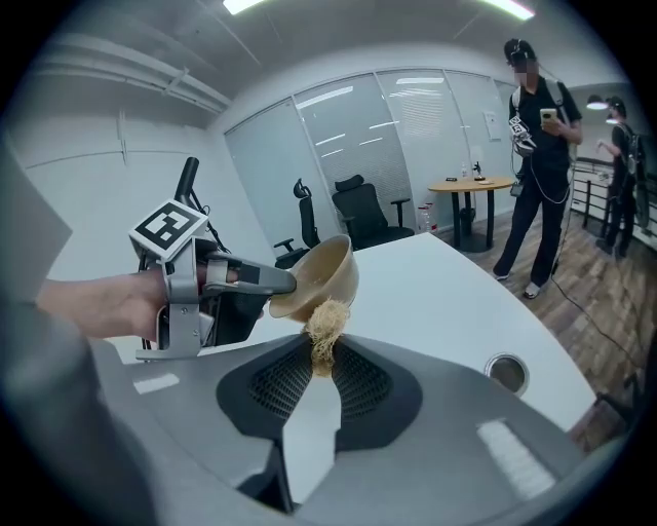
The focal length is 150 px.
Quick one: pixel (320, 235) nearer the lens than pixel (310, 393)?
no
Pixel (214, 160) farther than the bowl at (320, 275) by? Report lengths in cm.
148.2 cm
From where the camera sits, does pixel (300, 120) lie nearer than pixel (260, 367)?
no
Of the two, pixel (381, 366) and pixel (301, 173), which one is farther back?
pixel (301, 173)
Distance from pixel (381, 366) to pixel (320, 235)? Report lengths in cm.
214.5 cm
